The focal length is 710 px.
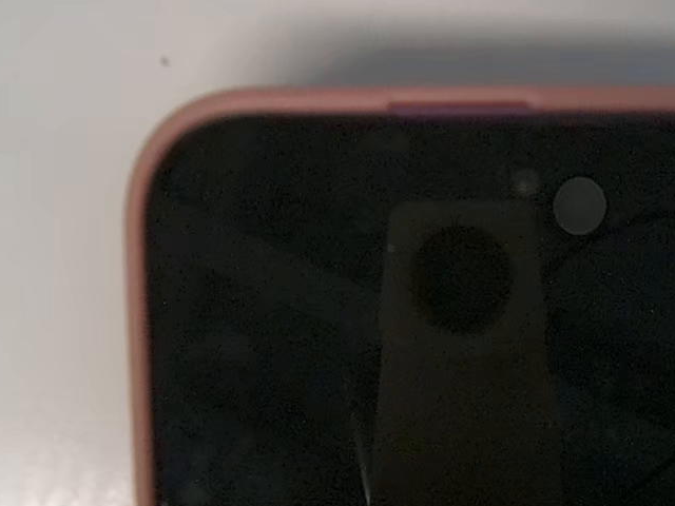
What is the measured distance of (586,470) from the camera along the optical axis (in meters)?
0.074

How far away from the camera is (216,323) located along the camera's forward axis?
8.2 cm

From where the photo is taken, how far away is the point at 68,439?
4.05 inches

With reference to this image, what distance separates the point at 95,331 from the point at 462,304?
0.053 metres

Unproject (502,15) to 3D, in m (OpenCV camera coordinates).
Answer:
(0.022, -0.028, 0.094)

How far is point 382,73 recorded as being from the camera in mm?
96

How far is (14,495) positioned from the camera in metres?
0.104

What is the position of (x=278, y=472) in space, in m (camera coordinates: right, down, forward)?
(-0.006, 0.024, 0.080)

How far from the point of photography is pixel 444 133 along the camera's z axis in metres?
0.080

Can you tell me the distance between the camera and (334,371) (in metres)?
0.080

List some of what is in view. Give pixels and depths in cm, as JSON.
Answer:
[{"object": "phone", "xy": [451, 425], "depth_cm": 7.7}]

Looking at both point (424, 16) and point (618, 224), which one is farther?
point (424, 16)

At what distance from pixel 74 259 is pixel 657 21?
8.2cm

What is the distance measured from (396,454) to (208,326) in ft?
0.082

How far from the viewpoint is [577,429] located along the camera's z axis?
75 millimetres
